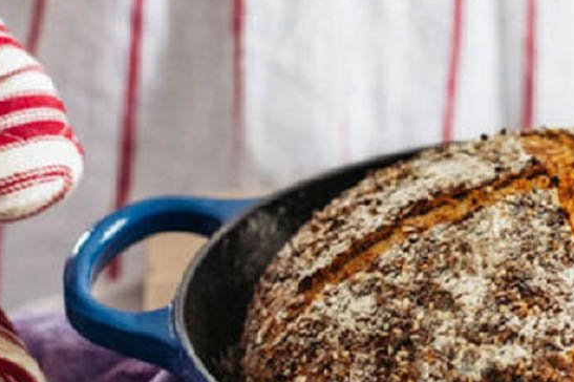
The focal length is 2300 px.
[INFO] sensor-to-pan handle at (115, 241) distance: 32.3 inches
